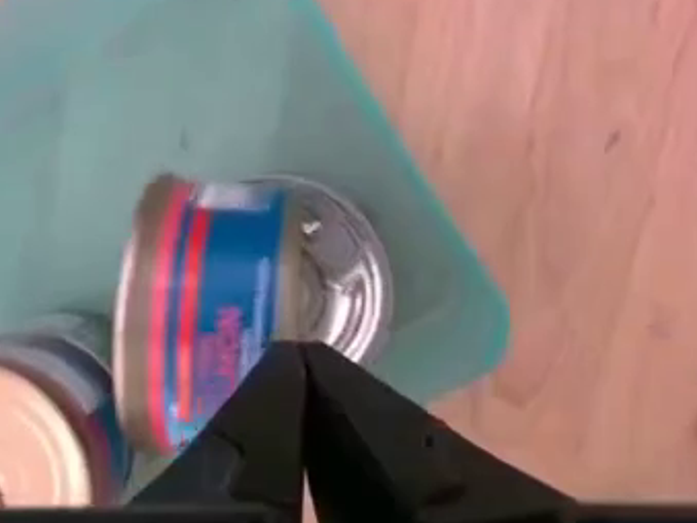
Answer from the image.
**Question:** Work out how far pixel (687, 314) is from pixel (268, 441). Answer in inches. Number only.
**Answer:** 9.3

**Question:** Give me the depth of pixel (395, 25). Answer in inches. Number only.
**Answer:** 10.1

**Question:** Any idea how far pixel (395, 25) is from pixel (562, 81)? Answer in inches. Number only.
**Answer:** 2.5

